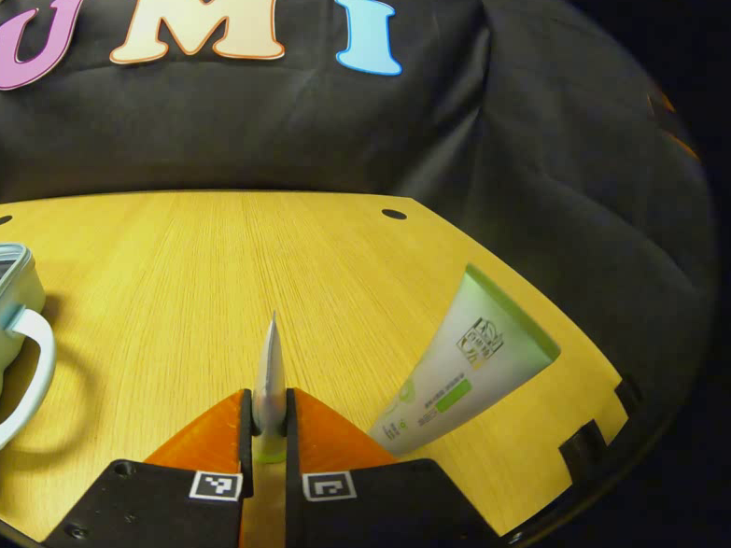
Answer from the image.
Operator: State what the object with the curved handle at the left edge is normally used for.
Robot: Holding drinks
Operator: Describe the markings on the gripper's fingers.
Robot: Each finger has a small black-and-white square marker on it.
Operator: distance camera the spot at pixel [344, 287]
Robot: Around 0.339 metres
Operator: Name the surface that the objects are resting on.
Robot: A light wooden table
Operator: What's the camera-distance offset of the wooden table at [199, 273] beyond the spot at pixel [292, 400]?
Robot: Around 0.175 metres
